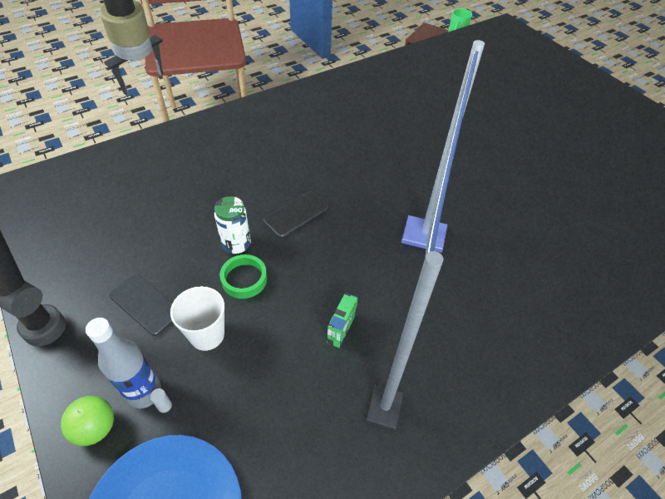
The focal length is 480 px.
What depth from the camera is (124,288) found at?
3.152 feet

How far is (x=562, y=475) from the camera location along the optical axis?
154.5cm

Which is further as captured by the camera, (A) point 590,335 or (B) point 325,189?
(B) point 325,189

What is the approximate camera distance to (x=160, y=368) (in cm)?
86.8

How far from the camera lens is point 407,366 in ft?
2.906

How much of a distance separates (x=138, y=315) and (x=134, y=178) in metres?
0.399

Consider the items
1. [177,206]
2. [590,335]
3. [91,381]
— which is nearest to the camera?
[91,381]

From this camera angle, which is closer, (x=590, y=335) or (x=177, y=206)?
(x=590, y=335)

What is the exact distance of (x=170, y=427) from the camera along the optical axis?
80.5cm

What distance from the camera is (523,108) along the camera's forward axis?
54.75 inches

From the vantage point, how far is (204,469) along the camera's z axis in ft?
2.483

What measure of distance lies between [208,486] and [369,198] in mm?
694

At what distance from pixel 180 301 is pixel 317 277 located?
283mm

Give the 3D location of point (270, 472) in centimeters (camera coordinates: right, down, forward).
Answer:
(-9.9, 35.6, 76.6)

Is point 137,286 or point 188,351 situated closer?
point 188,351

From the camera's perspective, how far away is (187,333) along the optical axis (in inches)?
32.31

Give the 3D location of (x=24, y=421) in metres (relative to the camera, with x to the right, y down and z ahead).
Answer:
(-1.024, 0.571, 1.595)

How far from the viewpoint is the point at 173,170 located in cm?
118.4

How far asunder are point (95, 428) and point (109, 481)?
0.083 metres

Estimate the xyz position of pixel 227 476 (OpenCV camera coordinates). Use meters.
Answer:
(-0.163, 0.353, 0.746)

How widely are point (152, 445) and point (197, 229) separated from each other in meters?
0.468

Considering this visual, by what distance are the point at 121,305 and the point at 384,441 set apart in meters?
0.557

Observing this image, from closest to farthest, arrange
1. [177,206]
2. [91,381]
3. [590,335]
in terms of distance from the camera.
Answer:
[91,381] → [590,335] → [177,206]
